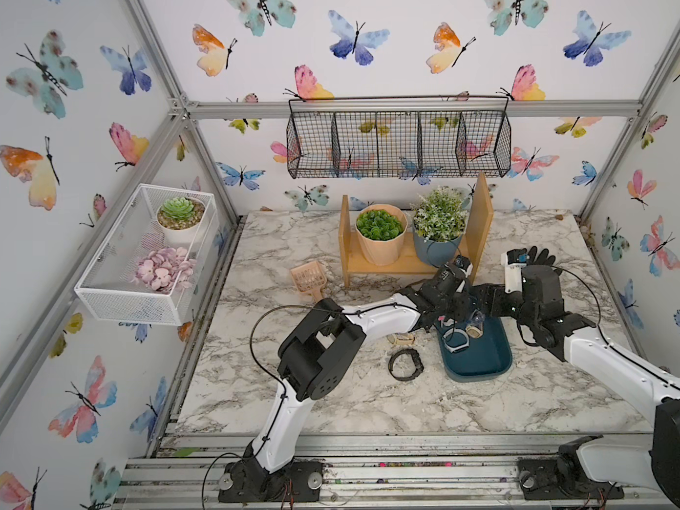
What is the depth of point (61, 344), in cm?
64.0
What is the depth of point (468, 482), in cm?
76.2
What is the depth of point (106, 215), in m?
0.693
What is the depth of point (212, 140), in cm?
104.1
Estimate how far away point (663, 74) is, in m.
0.868
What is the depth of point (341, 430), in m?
0.825
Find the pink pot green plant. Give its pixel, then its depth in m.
(380, 228), 0.932 m
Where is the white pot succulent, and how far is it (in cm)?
(178, 219), 72.6 cm
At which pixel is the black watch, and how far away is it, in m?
(419, 369), 0.871 m
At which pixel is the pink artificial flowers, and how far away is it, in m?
(166, 269), 0.635 m
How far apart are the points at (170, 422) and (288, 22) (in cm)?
95.5
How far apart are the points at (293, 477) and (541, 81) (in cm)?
107.6
